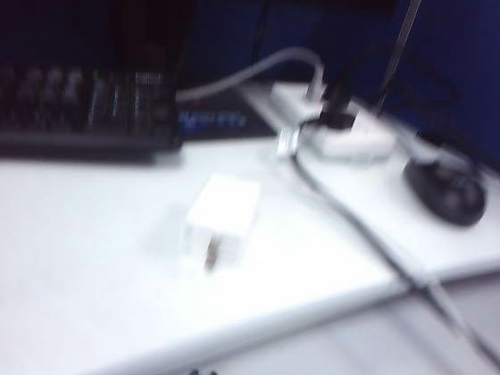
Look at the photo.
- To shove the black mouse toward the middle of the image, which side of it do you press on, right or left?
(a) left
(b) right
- b
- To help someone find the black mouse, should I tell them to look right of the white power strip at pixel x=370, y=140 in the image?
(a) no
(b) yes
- b
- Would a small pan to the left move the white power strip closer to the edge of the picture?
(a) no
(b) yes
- b
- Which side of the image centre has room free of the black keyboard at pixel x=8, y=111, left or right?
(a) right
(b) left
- a
